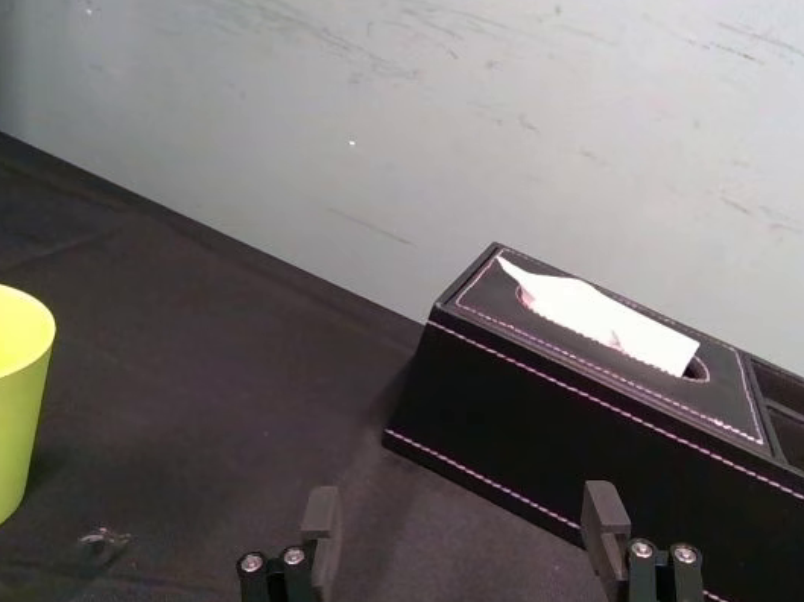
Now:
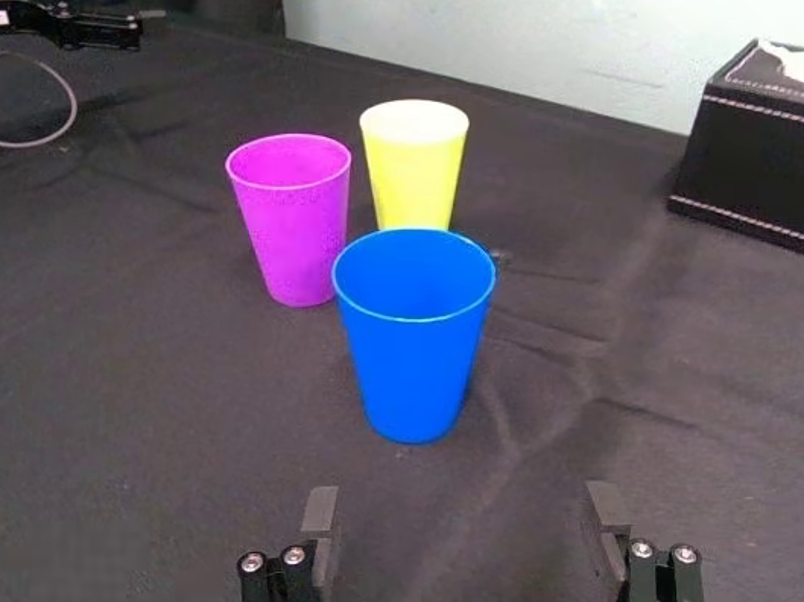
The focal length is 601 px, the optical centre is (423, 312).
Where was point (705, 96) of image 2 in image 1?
[432, 321]
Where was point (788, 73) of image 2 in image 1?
[524, 300]
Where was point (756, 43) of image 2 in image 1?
[494, 251]
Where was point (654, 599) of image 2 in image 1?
on the gripper
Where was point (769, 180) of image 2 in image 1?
[499, 433]
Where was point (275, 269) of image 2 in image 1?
out of view
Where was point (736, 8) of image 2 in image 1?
[486, 180]
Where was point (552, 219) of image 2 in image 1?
[218, 460]
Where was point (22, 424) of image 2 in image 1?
out of view
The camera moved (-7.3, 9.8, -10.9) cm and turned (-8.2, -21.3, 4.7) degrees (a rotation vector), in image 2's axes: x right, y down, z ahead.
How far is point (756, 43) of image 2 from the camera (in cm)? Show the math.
In image 1: (494, 251)
Lens distortion: small
With the camera's turn undone = (494, 251) rotated by (8.2, 21.3, -4.7) degrees = (739, 131)
Parallax in y = 131 - 43 = 88 px
Pixels from centre = 131 - 312 = -181 px
Depth = (focal length * move down - pixels from centre * move ahead) / parallax = (601 * 9.8 - (-181) * (-10.9)) / 88 = (5889.8 - 1972.9) / 88 = 3916.9 / 88 = 44.5 cm
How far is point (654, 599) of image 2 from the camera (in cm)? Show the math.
In image 1: it moves with the camera, so can't triangulate
Depth by eye ≈ 14.1 cm
